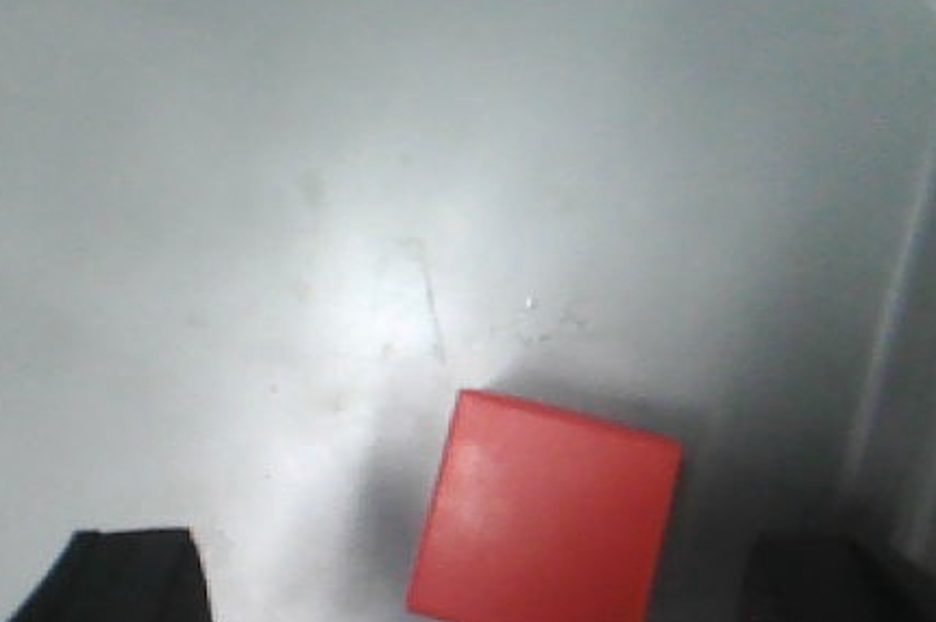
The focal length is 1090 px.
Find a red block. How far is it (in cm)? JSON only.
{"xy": [547, 527], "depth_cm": 16.4}
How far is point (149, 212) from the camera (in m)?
0.205
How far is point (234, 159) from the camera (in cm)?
20.4
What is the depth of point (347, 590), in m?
0.197
